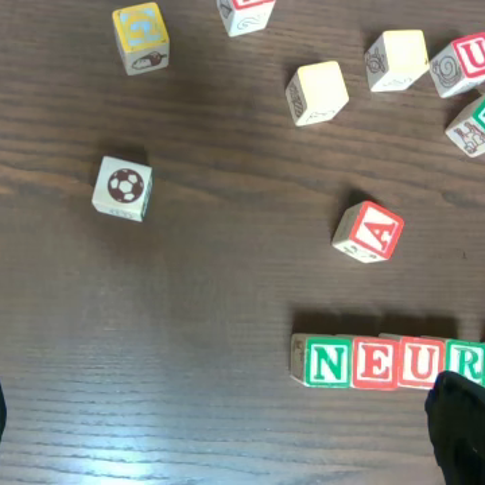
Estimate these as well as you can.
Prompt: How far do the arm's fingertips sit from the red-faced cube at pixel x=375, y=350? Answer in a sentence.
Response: I'd put it at 20.6 centimeters.

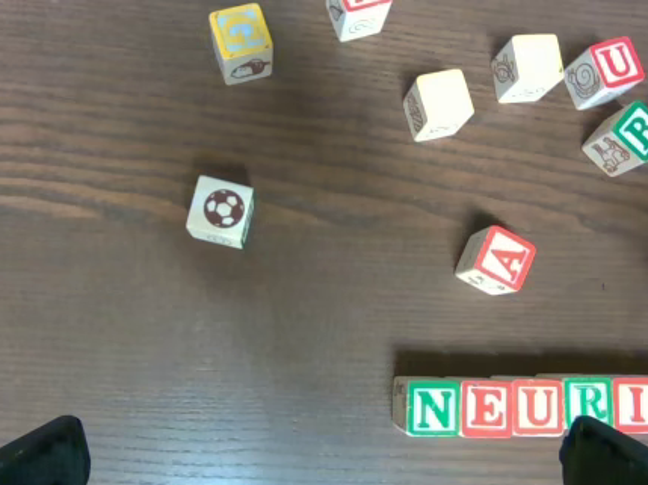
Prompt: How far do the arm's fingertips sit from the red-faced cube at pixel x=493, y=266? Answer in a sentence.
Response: I'd put it at 21.0 centimeters.

